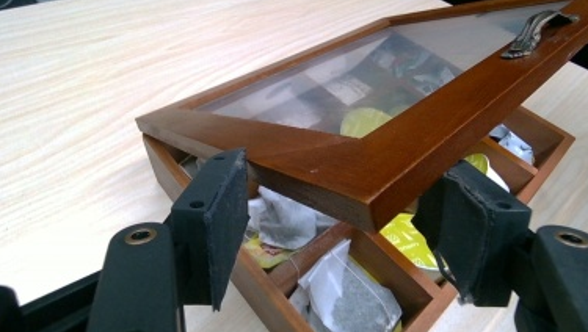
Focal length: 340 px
| further back: point (493, 295) or point (231, 3) | Point (231, 3) |
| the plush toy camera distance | Plush toy not visible |
| pixel of the small metal handle | (538, 32) |
